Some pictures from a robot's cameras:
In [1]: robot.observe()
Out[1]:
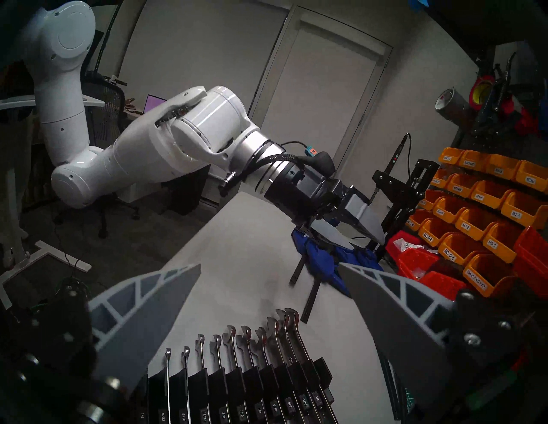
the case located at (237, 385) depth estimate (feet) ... 0.6
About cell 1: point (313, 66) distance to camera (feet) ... 6.4
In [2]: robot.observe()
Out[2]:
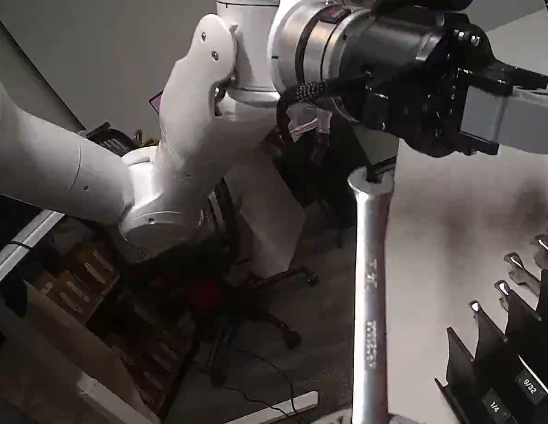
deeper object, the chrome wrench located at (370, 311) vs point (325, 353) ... point (325, 353)
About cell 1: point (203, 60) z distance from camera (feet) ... 6.6
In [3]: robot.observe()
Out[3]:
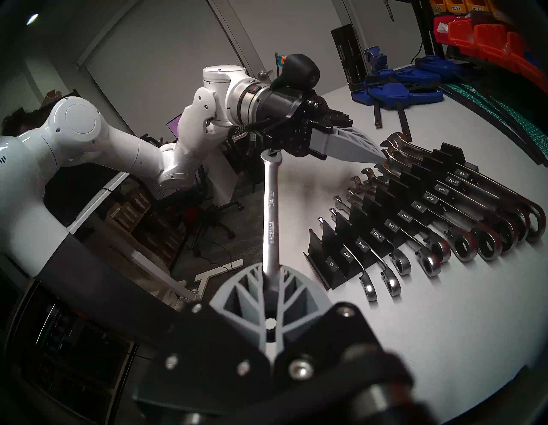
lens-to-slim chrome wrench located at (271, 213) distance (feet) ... 0.5
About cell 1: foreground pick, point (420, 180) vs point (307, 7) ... point (420, 180)
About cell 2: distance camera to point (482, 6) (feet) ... 6.7
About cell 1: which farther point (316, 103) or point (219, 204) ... point (219, 204)
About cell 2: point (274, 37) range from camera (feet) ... 1.1
